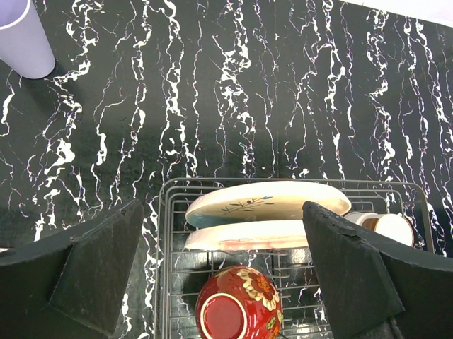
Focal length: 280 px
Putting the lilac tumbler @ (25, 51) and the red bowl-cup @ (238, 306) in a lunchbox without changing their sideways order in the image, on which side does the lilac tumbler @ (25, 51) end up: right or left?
left
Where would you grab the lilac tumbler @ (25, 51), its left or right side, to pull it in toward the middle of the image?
right
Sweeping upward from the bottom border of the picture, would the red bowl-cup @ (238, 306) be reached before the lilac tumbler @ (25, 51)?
yes
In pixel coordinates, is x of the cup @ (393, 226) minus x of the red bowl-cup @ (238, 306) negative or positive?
positive
